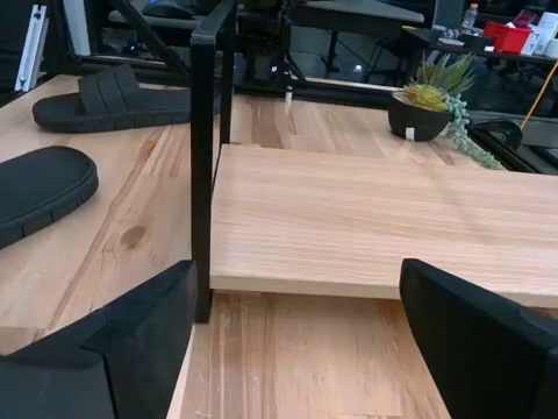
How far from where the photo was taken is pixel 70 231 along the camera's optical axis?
1.028ft

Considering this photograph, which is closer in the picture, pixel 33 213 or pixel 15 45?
pixel 33 213

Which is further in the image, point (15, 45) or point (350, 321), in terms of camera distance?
point (15, 45)

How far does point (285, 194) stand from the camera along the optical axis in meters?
0.33

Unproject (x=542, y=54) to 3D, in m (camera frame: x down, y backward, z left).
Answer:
(-0.951, -2.326, -1.611)

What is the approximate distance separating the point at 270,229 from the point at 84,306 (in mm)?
140

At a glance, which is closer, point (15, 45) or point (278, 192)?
point (278, 192)

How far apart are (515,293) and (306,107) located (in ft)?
1.62

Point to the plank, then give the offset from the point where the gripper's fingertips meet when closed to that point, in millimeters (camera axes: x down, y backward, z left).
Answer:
(399, 221), offset (-8, -209, -93)

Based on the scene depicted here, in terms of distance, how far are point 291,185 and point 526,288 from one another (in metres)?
0.19

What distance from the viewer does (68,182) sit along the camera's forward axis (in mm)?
324

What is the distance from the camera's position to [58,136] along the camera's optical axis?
45.2cm

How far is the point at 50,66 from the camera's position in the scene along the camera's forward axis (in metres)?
0.64

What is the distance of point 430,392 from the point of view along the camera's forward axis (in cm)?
23.9

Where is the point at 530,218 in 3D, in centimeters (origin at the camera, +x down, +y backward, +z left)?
(0.8, -35.3, -23.4)

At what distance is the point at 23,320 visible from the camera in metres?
0.24

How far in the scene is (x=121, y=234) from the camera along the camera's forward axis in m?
0.32

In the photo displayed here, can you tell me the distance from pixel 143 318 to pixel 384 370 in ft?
0.72
